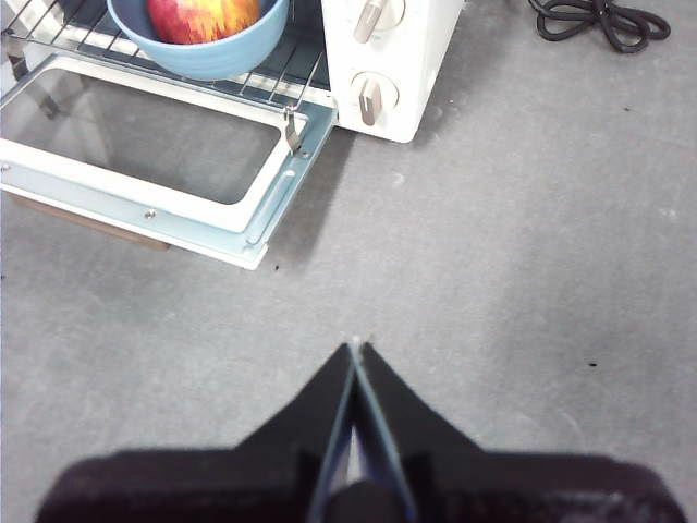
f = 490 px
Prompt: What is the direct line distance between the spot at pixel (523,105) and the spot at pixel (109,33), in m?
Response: 0.377

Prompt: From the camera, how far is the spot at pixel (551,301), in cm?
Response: 37.9

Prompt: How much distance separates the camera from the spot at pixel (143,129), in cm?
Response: 45.6

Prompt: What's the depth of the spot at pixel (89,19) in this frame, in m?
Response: 0.431

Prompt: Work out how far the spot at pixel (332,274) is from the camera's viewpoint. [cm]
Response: 39.2

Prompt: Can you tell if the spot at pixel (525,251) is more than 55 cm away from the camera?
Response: no

